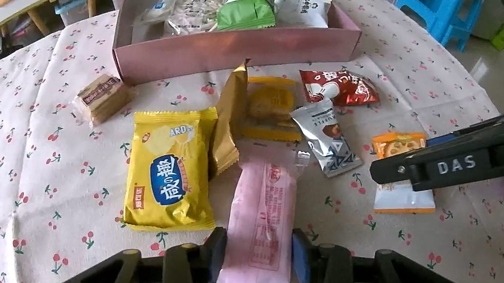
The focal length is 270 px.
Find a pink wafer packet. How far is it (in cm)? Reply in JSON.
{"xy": [255, 274], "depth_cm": 11.9}
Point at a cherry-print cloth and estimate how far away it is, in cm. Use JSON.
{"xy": [49, 184], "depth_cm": 16.7}
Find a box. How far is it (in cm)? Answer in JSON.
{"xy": [145, 57], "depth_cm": 20.1}
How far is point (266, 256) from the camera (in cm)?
13.4
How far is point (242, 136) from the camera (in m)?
0.206
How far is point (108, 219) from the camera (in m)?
0.162
